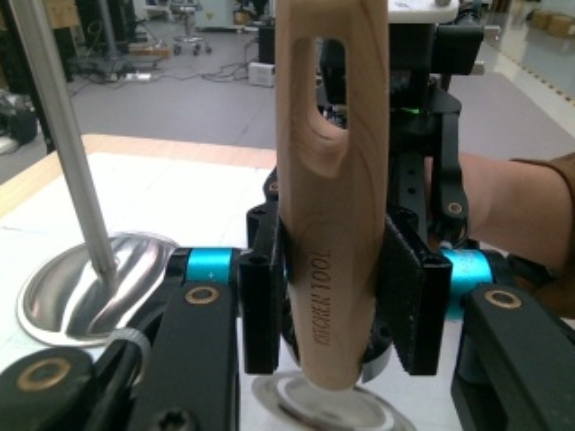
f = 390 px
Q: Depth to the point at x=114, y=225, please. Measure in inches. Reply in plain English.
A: Its depth is about 17.1 in.
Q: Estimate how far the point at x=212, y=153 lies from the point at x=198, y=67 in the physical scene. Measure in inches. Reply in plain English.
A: I get 120.9 in.
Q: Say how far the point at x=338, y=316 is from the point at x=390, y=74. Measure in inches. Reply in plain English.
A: roughly 4.3 in
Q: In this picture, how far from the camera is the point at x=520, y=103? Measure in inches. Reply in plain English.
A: 112.1 in.
